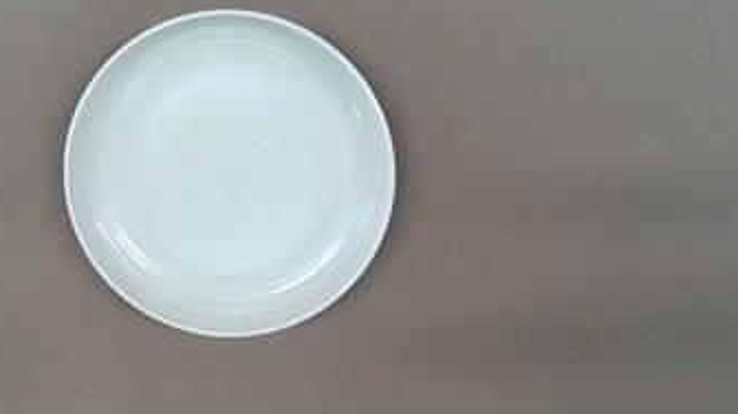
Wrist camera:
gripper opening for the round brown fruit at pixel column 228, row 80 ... not in this picture
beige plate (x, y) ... column 232, row 172
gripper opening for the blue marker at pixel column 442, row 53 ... not found
